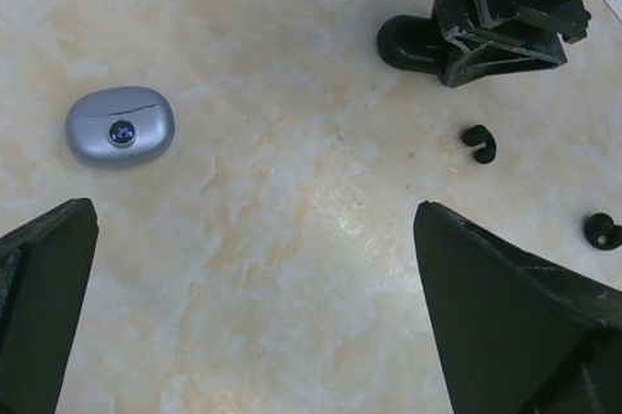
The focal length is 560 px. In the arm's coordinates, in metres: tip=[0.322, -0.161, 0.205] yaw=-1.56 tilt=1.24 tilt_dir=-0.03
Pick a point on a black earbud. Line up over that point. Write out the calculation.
Black earbud: at (478, 138)
Where the gripper would land: (213, 293)
Error right in the image ≈ 0.175 m
Error up in the image ≈ 0.103 m
Image right, in the arm's axes = (cos(yaw), sin(yaw)) = (cos(-1.56), sin(-1.56)) = (0.011, -1.000)
Image up, in the arm's axes = (-sin(yaw), cos(yaw)) = (1.000, 0.011)
Move = error right · image right + error up · image up = 0.175 · (0.011, -1.000) + 0.103 · (1.000, 0.011) = (0.105, -0.174) m
Target = tip + move = (0.322, -0.161) + (0.105, -0.174) = (0.427, -0.335) m
Distance to move = √(0.105² + (-0.174)²) = 0.203 m
Already lined up (within 0.02 m)? 0.203 ≥ 0.02, so no
